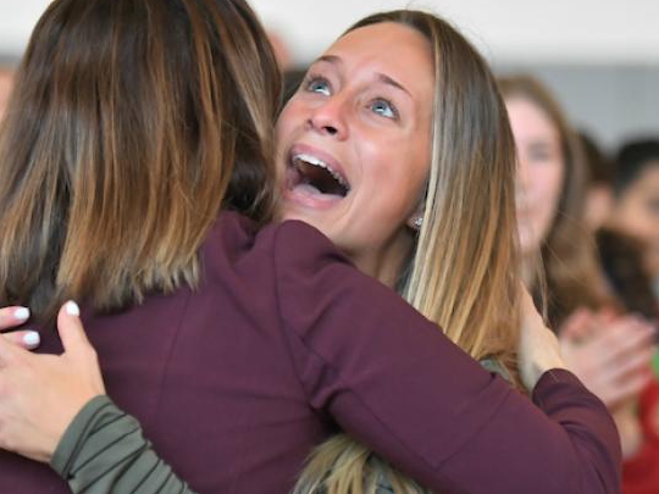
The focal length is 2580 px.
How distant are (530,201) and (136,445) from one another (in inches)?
117

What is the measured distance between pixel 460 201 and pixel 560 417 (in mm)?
435

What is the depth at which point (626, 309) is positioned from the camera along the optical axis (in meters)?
6.81

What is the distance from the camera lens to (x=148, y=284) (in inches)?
100

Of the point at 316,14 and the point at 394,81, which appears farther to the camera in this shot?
the point at 316,14

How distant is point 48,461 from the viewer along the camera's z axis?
2.45 metres

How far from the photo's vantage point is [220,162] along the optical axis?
269cm

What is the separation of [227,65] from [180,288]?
0.32 metres

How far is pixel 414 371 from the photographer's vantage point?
250 cm

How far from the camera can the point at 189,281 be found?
8.37 ft

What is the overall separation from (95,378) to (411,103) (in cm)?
82

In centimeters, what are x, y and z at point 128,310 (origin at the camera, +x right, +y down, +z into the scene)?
(-20, 6, 259)

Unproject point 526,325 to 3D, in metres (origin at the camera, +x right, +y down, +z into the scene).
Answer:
(0.24, 0.09, 3.11)

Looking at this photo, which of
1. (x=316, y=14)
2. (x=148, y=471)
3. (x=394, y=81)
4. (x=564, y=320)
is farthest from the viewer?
(x=316, y=14)

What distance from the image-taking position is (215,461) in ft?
8.40

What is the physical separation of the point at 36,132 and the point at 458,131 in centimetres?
64

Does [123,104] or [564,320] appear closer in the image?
[123,104]

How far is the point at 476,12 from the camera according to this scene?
880cm

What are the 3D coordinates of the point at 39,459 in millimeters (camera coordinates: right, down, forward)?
(-276, 202, 2454)

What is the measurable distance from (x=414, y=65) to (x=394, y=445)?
2.60 ft

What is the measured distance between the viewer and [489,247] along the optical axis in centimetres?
307

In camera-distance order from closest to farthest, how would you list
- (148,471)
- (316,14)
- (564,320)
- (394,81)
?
1. (148,471)
2. (394,81)
3. (564,320)
4. (316,14)

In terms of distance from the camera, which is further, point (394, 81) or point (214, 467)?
point (394, 81)
